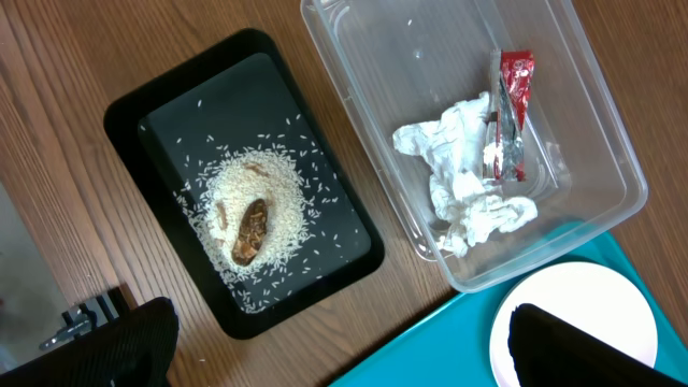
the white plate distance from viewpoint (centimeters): 39.3
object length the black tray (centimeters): 28.2
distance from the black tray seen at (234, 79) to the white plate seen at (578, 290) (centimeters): 44.8
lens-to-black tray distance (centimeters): 36.8
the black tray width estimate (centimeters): 19.2
